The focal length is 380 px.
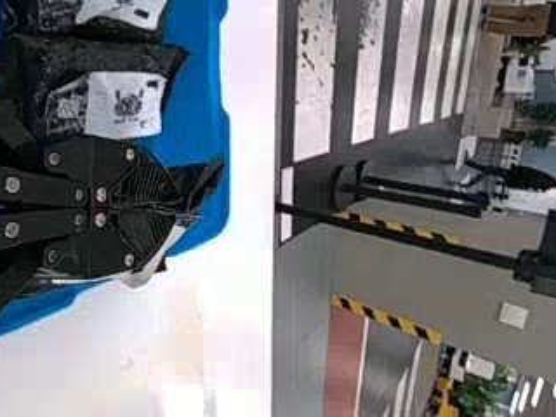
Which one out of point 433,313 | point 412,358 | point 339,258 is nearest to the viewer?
point 433,313

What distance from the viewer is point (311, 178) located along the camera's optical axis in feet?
7.337

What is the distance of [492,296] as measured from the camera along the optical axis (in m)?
2.129

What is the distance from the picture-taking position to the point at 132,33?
29.0 centimetres

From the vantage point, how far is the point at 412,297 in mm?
2429

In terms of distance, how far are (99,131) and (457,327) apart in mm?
2498

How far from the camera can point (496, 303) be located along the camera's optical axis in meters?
2.127

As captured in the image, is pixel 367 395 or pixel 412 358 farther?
pixel 412 358

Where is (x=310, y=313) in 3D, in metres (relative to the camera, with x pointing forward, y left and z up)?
(2.602, -0.225, -0.730)

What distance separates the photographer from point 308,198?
7.377 ft

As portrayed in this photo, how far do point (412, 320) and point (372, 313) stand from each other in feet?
0.928

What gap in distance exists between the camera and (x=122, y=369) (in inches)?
16.13

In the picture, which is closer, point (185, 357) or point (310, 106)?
point (185, 357)

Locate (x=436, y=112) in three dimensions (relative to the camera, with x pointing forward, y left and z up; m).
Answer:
(4.411, -1.909, 1.159)

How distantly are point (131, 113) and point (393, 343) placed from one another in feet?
16.031

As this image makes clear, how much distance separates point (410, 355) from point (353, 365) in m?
2.486

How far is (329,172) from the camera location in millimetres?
2410

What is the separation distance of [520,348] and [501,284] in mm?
399

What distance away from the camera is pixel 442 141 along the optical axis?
5.009 m

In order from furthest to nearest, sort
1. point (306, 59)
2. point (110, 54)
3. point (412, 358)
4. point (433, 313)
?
point (412, 358)
point (433, 313)
point (306, 59)
point (110, 54)

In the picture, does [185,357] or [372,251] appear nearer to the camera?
[185,357]

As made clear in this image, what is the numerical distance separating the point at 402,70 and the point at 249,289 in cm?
305.1

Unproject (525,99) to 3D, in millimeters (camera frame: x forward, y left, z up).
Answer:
(9582, -6555, 2881)
